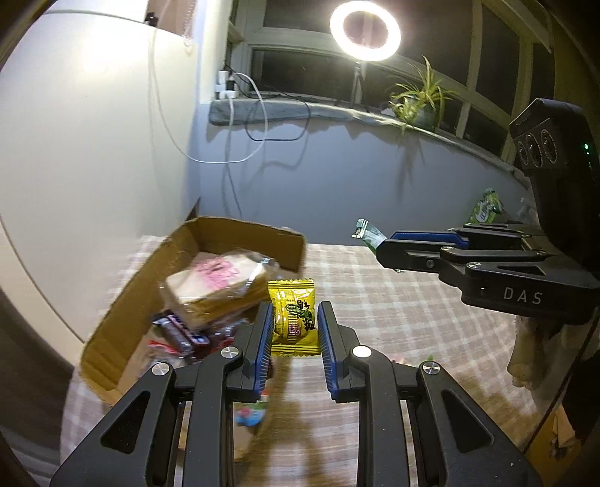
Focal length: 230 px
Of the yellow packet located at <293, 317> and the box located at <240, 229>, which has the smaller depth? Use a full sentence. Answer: Checking the yellow packet located at <293, 317> against the box located at <240, 229>, the one with less depth is the yellow packet.
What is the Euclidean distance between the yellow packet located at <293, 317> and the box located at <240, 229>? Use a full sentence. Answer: The vector from the yellow packet located at <293, 317> to the box located at <240, 229> has a length of 20.9 cm.
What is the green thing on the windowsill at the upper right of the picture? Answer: A potted plant
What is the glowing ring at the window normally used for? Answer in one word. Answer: Lighting
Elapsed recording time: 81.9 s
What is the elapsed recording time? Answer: The elapsed recording time is 81.9 s.
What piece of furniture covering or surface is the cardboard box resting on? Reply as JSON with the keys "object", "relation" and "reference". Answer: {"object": "cardboard box", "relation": "on", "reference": "checked cloth"}
